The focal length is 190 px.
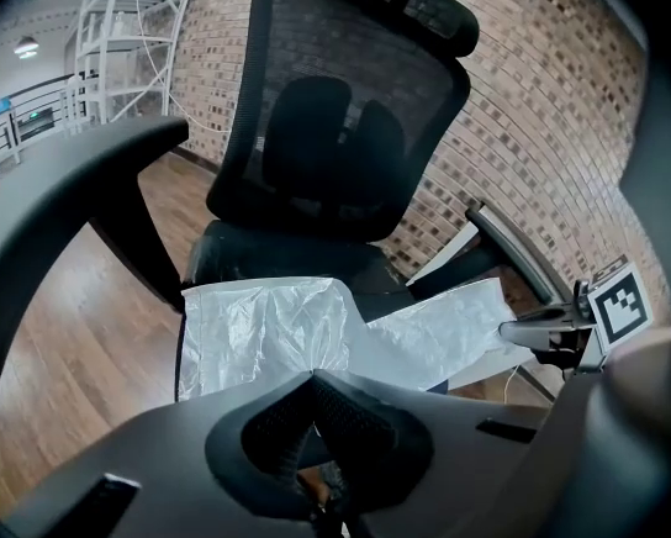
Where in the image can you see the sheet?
(253, 328)

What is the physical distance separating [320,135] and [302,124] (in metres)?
0.039

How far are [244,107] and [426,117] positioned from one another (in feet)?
1.278

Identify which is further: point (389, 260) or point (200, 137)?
point (200, 137)

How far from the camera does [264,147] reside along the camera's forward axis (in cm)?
28.5

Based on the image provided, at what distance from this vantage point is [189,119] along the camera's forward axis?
979 millimetres

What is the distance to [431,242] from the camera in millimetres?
1051

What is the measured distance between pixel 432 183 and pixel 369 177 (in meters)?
0.676

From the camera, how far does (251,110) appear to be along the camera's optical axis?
0.779ft

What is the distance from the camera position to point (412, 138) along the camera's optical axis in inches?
14.62

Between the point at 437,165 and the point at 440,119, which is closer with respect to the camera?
the point at 440,119

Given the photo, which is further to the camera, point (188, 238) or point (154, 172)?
point (154, 172)

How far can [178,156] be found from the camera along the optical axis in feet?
3.927

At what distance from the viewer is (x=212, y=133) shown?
1.022 m

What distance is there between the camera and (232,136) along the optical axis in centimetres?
24.8

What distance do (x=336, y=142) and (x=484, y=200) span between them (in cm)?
91.6

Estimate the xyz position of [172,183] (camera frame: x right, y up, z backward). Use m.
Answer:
(-1.155, 0.635, -0.980)

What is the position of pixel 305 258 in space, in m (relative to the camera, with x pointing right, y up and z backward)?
(-0.064, 0.023, -0.390)
